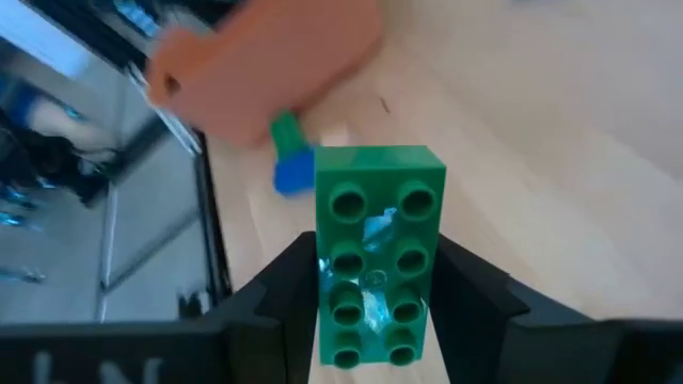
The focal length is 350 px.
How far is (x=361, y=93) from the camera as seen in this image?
0.374 meters

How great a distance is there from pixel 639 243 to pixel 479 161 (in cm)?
10.8

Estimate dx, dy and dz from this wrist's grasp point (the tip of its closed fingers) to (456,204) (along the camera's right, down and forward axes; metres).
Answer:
(0.077, -0.007, 0.150)

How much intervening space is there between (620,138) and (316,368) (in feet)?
0.861

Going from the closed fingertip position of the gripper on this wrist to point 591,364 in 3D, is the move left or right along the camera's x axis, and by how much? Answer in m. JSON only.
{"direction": "right", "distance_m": 0.020}

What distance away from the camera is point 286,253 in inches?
3.46

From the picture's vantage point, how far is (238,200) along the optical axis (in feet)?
1.329

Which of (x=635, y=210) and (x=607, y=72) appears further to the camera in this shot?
(x=607, y=72)

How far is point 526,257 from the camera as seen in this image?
0.713 ft

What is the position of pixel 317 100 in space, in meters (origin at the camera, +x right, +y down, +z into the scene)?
(-0.026, -0.104, 0.408)

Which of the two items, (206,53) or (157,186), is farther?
(157,186)

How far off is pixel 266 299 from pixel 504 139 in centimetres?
24.9

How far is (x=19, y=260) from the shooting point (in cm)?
292.3

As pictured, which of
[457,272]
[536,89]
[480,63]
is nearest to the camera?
[457,272]

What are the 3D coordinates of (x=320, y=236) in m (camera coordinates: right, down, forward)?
(-0.005, 0.012, 0.085)

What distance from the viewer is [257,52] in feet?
1.085

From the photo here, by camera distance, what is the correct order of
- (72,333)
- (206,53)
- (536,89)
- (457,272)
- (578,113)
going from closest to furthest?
(72,333) < (457,272) < (578,113) < (536,89) < (206,53)

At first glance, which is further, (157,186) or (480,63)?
(157,186)

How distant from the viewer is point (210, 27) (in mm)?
517

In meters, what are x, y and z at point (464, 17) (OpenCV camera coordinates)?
(0.126, -0.172, 0.343)

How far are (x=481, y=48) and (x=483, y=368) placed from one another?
0.314 m

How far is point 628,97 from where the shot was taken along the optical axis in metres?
0.228

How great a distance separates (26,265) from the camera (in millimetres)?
2817

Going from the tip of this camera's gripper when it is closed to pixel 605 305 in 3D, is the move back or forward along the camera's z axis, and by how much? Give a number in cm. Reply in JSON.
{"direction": "forward", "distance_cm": 7.7}

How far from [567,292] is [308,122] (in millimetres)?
295

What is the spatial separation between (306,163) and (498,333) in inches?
11.26

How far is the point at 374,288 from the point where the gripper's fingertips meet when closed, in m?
0.020
